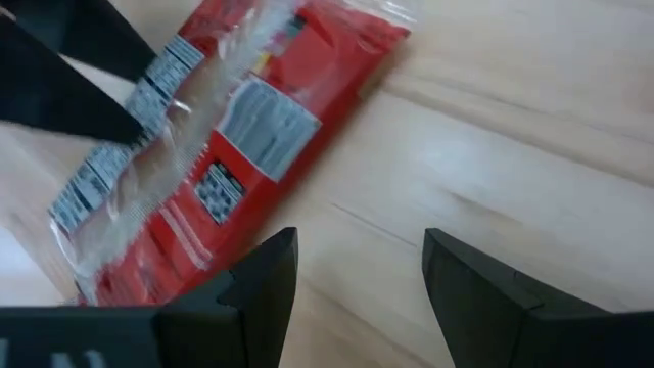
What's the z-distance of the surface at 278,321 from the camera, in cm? 8.6
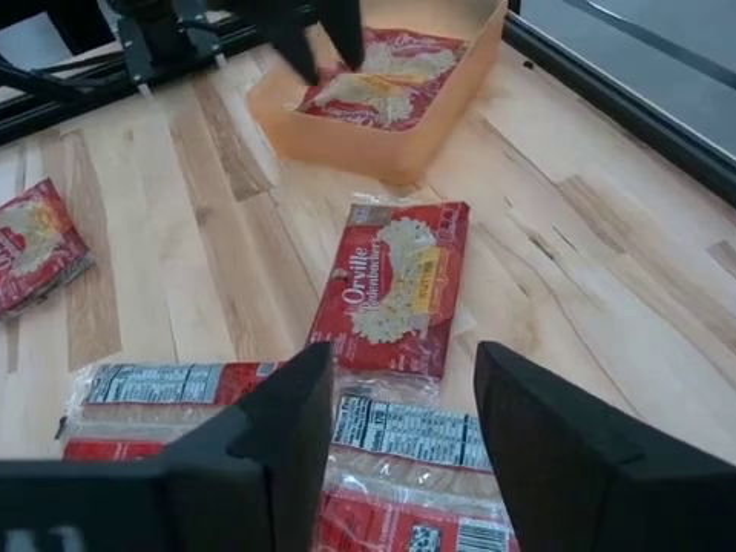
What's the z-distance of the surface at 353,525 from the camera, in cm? 29.0
